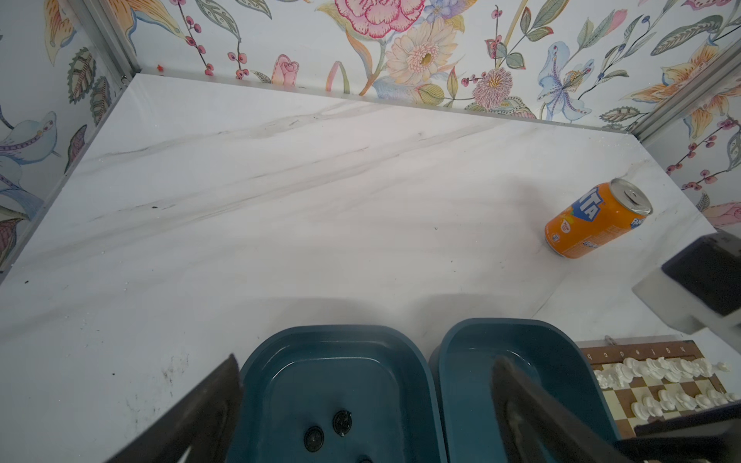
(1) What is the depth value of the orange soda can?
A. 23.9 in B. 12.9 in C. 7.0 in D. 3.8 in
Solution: B
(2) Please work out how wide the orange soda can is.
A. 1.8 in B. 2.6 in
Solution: B
